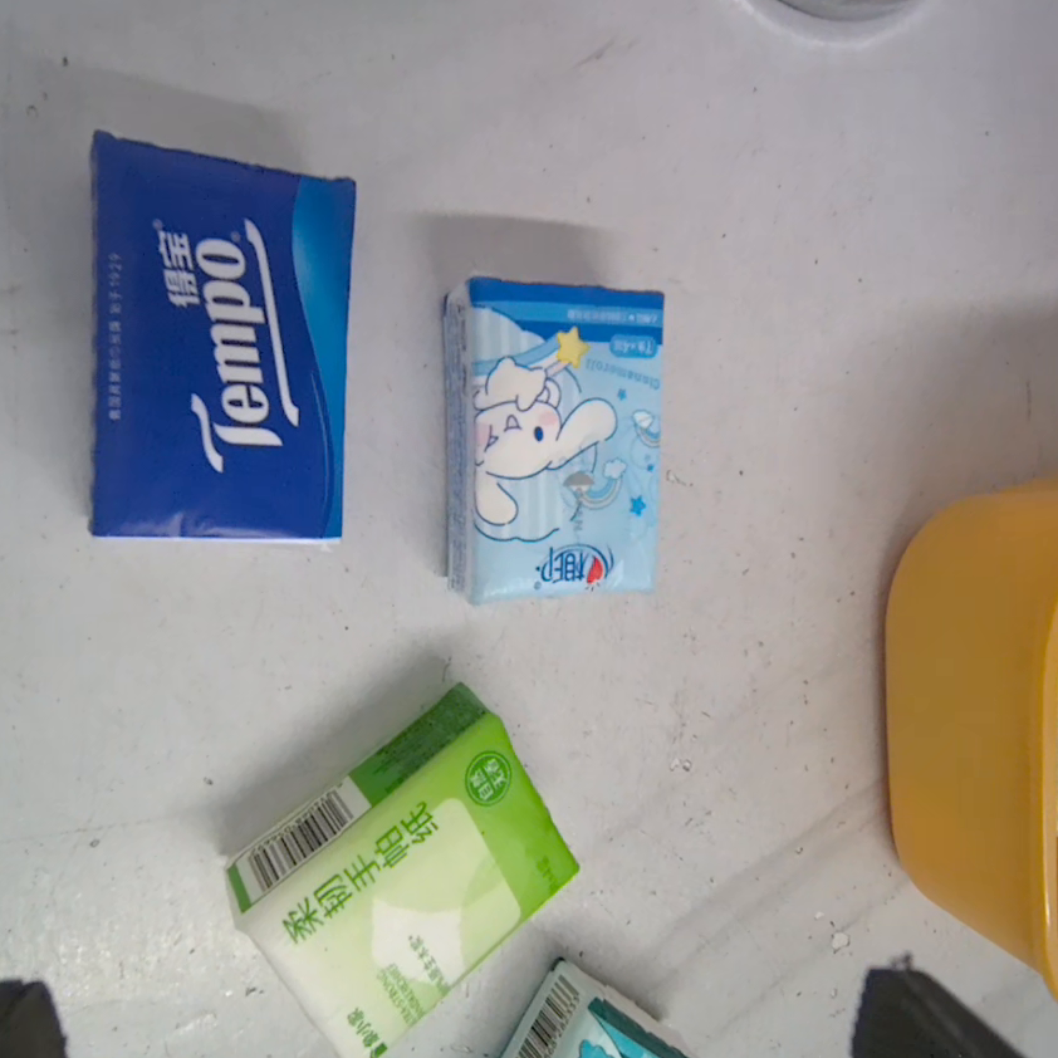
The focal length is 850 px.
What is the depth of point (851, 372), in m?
0.277
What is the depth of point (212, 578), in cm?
20.2
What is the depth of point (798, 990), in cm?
30.1
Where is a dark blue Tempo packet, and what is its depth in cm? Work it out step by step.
Position in the image: (220, 319)
Endpoints: (96, 334), (346, 339)
Span in pixels = sqrt((346 - 96)^2 + (339 - 334)^2) = 250 px
Physical span: about 5.0 cm
Depth = focal length * physical span / span in pixels = 850 * 5.0 / 250 = 17.0 cm
